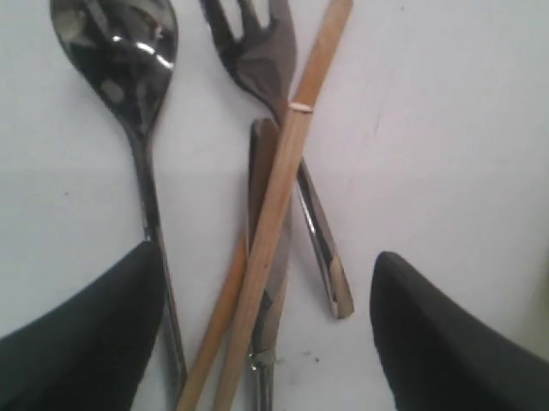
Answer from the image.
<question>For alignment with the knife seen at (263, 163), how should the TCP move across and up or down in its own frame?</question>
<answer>left: 0.002 m and up: 0.031 m</answer>
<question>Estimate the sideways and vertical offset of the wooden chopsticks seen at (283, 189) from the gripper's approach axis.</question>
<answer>right: 0.004 m and up: 0.022 m</answer>
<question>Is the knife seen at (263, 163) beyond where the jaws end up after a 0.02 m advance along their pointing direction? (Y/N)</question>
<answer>Y</answer>
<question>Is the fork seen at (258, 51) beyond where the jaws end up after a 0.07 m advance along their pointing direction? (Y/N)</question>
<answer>N</answer>
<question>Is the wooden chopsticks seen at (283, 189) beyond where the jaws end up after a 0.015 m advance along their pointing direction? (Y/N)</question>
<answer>Y</answer>
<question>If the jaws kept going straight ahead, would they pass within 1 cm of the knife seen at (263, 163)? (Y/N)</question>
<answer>N</answer>
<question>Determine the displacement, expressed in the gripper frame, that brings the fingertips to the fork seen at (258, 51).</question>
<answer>left: 0.004 m, up: 0.065 m and forward: 0.038 m</answer>
